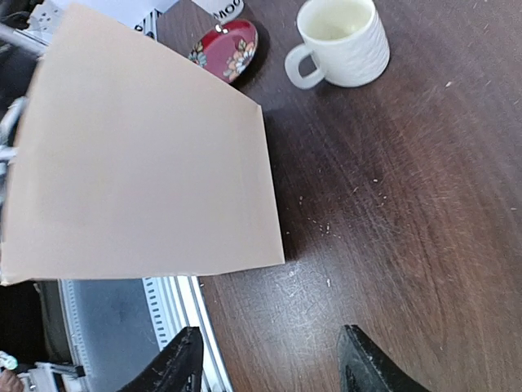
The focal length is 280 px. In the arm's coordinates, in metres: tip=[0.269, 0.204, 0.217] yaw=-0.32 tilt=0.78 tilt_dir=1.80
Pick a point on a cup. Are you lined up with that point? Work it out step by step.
Cup: at (357, 42)
Going straight down, the gripper lands at: (361, 282)
Offset right in the image ≈ 0.037 m
Offset up in the image ≈ 0.238 m
Image right, in the arm's axes = (cos(yaw), sin(yaw)) = (cos(-0.32), sin(-0.32)) = (0.949, -0.315)
Image up, in the arm's axes = (-sin(yaw), cos(yaw)) = (0.315, 0.949)
Move = offset right · image right + offset up · image up = 0.037 · (0.949, -0.315) + 0.238 · (0.315, 0.949) = (0.110, 0.214) m
Goal = tip + move = (0.269, 0.204) + (0.110, 0.214) = (0.379, 0.418) m
Distance to move = √(0.110² + 0.214²) = 0.241 m
Lined up (within 0.02 m)? 0.241 ≥ 0.02, so no
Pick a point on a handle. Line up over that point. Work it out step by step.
Handle: at (299, 52)
Going straight down, the gripper lands at: (361, 282)
Offset right in the image ≈ -0.028 m
Offset up in the image ≈ 0.249 m
Image right, in the arm's axes = (cos(yaw), sin(yaw)) = (cos(-0.32), sin(-0.32)) = (0.949, -0.315)
Image up, in the arm's axes = (-sin(yaw), cos(yaw)) = (0.315, 0.949)
Move = offset right · image right + offset up · image up = -0.028 · (0.949, -0.315) + 0.249 · (0.315, 0.949) = (0.052, 0.245) m
Goal = tip + move = (0.269, 0.204) + (0.052, 0.245) = (0.321, 0.449) m
Distance to move = √(0.052² + 0.245²) = 0.250 m
Lined up to begin with (within 0.02 m)? 0.250 ≥ 0.02, so no
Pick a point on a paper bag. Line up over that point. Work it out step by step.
Paper bag: at (140, 179)
Going straight down, the gripper lands at: (361, 282)
Offset right in the image ≈ -0.108 m
Offset up in the image ≈ 0.084 m
Image right, in the arm's axes = (cos(yaw), sin(yaw)) = (cos(-0.32), sin(-0.32)) = (0.949, -0.315)
Image up, in the arm's axes = (-sin(yaw), cos(yaw)) = (0.315, 0.949)
Move = offset right · image right + offset up · image up = -0.108 · (0.949, -0.315) + 0.084 · (0.315, 0.949) = (-0.076, 0.114) m
Goal = tip + move = (0.269, 0.204) + (-0.076, 0.114) = (0.193, 0.318) m
Distance to move = √((-0.076)² + 0.114²) = 0.137 m
Lined up to begin with (within 0.02 m)? 0.137 ≥ 0.02, so no
